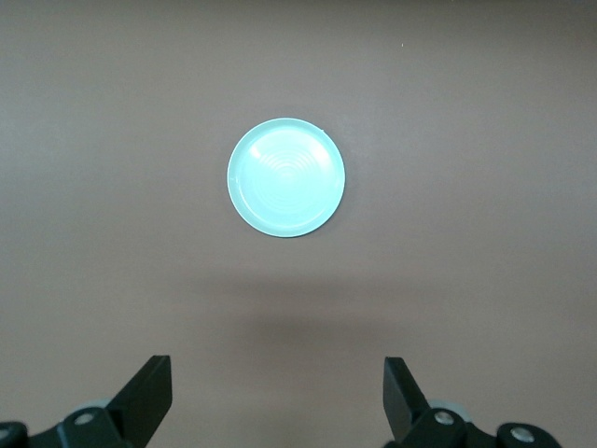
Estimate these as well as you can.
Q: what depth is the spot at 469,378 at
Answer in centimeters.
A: 58.7 cm
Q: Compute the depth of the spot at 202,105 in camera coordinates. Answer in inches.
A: 22.7 in
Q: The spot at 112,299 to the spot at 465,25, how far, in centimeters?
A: 71.7 cm
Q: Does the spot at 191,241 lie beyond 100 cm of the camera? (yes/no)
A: no
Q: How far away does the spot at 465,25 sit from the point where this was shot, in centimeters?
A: 53.9 cm
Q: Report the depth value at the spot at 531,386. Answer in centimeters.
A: 58.2 cm
